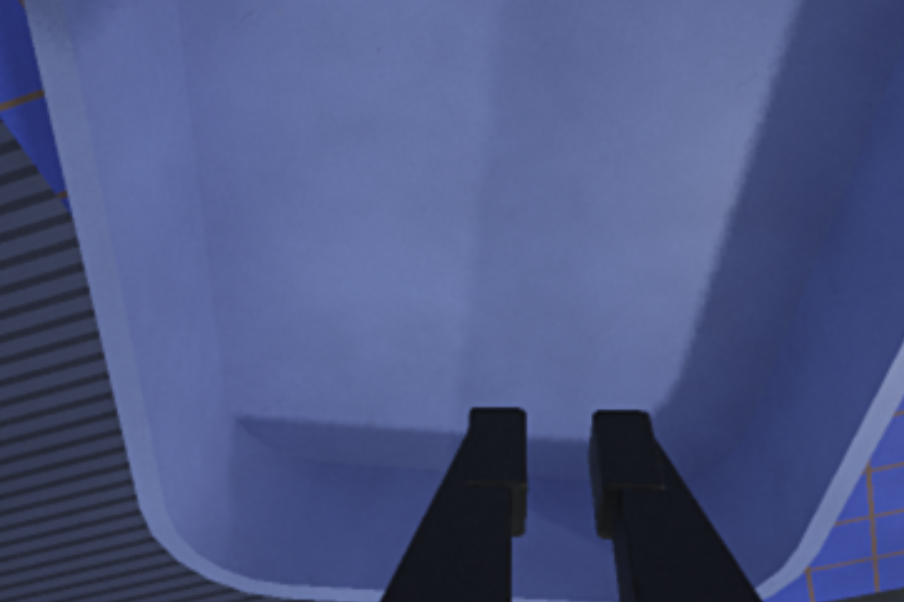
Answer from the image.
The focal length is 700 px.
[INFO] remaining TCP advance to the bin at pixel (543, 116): 11.0 centimetres.
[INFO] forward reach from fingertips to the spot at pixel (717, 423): 11.2 centimetres.
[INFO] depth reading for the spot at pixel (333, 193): 22.7 centimetres.
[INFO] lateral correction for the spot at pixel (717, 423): Right.
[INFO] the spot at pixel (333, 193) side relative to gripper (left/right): Left.
